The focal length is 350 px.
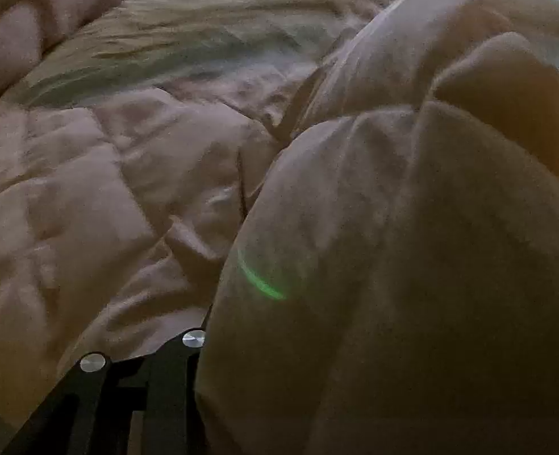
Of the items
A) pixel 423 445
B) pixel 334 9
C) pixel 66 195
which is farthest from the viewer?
pixel 334 9

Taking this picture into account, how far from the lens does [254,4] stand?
2.077ft

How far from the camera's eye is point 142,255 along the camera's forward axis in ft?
0.497

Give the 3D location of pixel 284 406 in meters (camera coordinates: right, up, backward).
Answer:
(0.000, -0.036, -0.064)

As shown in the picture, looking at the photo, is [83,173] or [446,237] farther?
[83,173]

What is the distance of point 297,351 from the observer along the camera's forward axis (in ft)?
0.228

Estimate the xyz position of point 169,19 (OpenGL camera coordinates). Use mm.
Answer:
(-271, 471, -680)

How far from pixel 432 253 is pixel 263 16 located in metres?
0.651

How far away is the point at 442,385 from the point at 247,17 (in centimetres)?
69.0

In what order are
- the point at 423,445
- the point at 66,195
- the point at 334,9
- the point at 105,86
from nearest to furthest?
the point at 423,445
the point at 66,195
the point at 105,86
the point at 334,9

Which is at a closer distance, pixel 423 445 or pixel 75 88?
pixel 423 445

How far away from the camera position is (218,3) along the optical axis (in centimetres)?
70.1

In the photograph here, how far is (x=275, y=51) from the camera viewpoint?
44.9 cm

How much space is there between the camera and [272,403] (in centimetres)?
6.6

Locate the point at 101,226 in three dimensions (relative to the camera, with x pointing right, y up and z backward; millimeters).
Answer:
(-91, -2, -163)

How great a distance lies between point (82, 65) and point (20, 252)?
2.089ft

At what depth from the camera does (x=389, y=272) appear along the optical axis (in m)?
0.066

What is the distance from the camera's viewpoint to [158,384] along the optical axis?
7.2 cm

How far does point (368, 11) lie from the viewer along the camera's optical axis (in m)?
0.506

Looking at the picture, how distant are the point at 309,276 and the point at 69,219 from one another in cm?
15.1

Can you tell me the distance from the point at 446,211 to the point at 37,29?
1104mm

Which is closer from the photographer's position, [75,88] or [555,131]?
[555,131]
